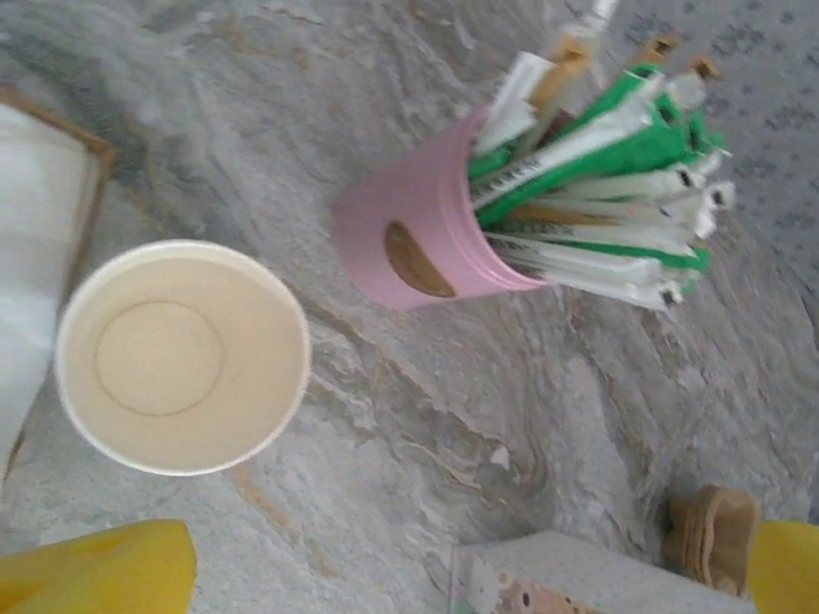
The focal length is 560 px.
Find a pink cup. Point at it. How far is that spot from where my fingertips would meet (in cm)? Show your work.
Where the fingertips would meet: at (469, 551), depth ~ 9.3 cm
Pink cup: at (413, 248), depth ~ 32.1 cm
Forward = object depth - fingertip depth = 32.1 - 9.3 = 22.8 cm
Right of the fingertips ~ -2.9 cm
Down from the fingertips ~ -8.9 cm
Total distance = sqrt(forward**2 + right**2 + down**2) = sqrt(22.8**2 + (-2.9)**2 + (-8.9)**2) = 24.6 cm
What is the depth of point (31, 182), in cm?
27.4
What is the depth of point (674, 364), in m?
0.625
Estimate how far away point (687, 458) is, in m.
0.633
